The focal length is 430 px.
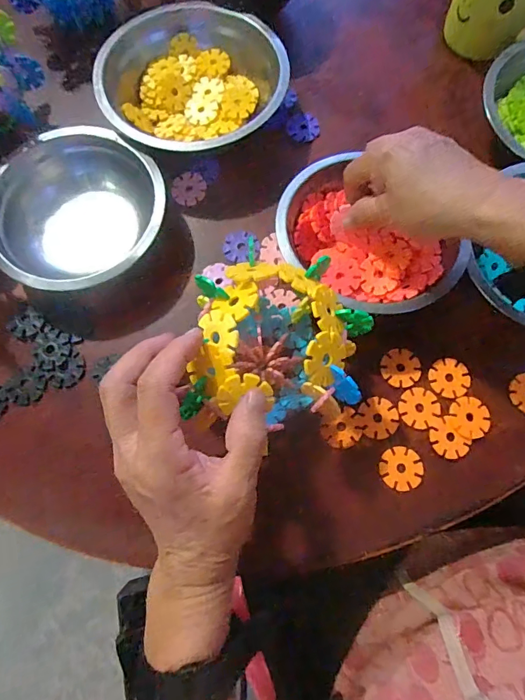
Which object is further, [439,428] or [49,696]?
[49,696]

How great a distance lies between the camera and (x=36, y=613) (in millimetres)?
811

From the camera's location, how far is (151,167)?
13.72 inches

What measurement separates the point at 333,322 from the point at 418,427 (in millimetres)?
133

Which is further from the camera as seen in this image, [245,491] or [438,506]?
[438,506]

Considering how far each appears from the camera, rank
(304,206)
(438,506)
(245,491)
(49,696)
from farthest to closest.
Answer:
(49,696), (304,206), (438,506), (245,491)

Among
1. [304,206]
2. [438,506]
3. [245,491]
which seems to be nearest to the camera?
[245,491]

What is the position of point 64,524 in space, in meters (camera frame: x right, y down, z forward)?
(-0.146, 0.129, 0.316)

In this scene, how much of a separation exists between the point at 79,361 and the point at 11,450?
0.274 ft

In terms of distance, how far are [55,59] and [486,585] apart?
24.16 inches

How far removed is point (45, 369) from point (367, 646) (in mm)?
330

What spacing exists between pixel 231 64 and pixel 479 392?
37.4 cm

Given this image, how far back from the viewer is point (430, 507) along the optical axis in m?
0.31

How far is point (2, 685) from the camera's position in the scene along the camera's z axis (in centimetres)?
75.6

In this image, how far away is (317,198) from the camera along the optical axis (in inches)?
14.03

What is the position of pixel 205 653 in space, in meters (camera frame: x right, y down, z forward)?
(-0.029, 0.154, 0.217)

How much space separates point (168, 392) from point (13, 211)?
0.24m

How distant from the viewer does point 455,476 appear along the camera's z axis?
319 mm

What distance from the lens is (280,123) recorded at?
0.40 m

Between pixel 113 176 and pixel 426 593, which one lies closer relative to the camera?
pixel 426 593

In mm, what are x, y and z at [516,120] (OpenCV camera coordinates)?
(231, -209, 389)

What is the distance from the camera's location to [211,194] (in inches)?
15.33

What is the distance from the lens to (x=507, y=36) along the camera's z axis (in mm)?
397
